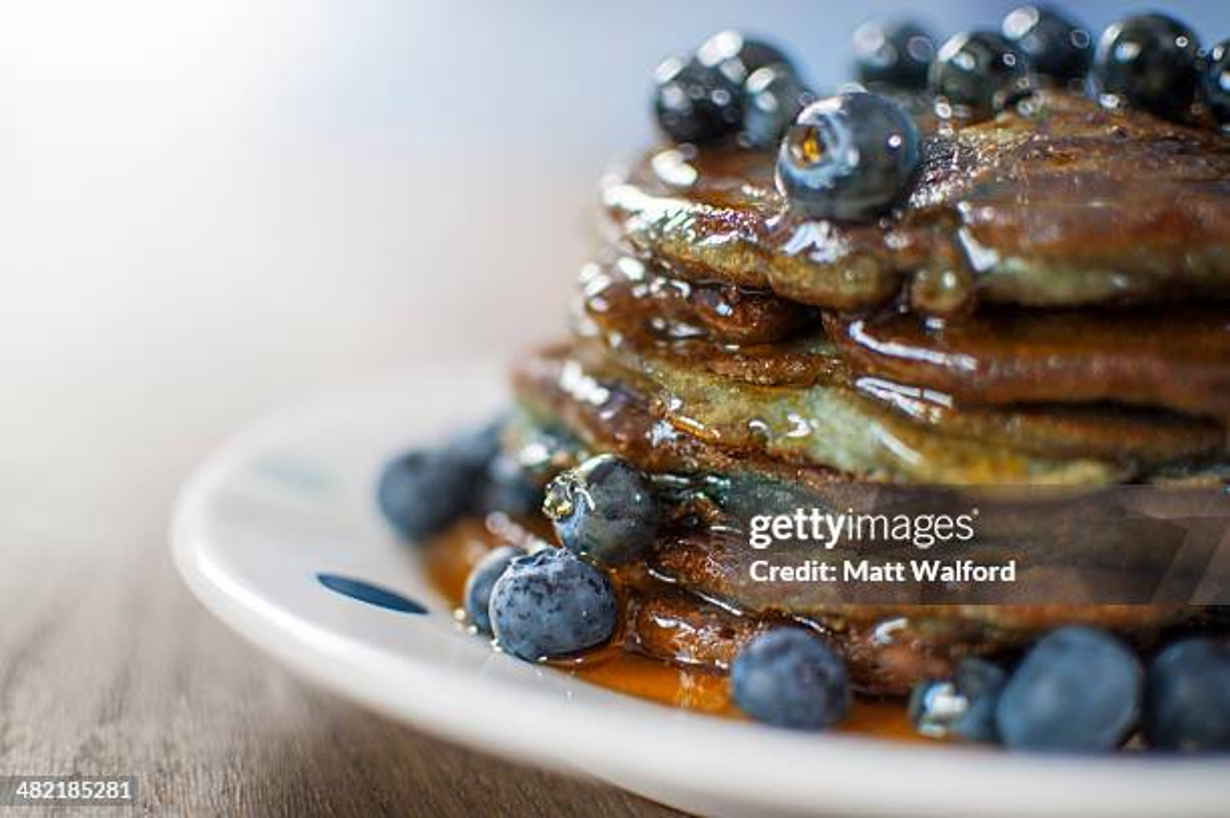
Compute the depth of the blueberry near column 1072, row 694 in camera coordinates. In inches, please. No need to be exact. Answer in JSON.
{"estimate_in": 8}
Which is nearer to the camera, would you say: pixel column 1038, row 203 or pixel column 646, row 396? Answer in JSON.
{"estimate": "pixel column 1038, row 203"}
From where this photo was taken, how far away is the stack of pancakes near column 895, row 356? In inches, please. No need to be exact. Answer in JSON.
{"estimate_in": 9}
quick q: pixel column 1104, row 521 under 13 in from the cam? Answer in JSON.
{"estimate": true}
